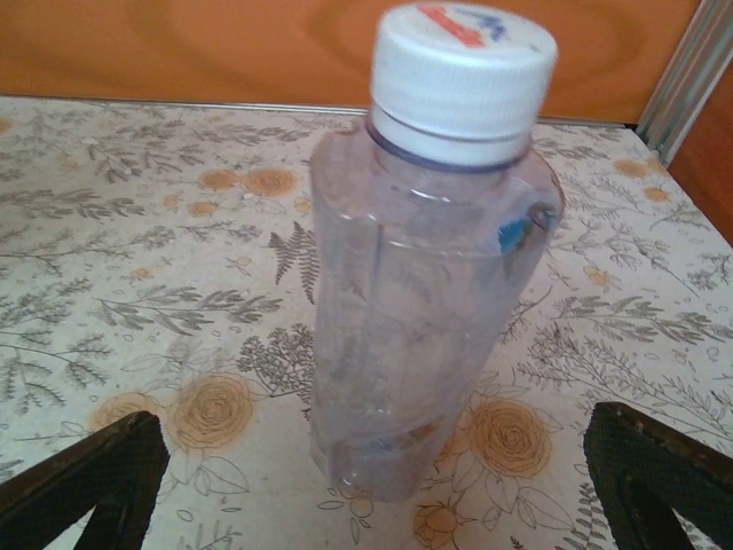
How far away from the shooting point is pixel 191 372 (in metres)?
0.231

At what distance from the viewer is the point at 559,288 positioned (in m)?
0.290

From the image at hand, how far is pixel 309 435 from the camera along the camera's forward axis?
0.211m

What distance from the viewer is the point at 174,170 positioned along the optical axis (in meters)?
0.356

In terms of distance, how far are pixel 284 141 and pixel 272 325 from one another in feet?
0.675

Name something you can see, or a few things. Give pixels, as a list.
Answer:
- plain clear plastic bottle (412,332)
- round white plastic screw cap (460,80)

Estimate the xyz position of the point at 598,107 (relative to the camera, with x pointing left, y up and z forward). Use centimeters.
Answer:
(-25.3, 18.9, 48.6)

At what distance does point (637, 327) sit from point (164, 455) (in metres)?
0.272

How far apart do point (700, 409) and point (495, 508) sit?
0.130m

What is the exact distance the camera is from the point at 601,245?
0.322 metres

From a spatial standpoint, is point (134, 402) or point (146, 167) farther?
point (146, 167)

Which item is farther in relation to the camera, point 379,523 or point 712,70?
point 712,70

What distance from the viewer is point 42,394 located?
0.217 meters

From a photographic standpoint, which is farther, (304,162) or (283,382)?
(304,162)

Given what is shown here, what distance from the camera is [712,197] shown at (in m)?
0.412

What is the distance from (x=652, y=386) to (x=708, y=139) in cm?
32.0

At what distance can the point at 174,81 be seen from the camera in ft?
1.518

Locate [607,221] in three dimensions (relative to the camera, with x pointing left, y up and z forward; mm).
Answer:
(-185, 44, 343)
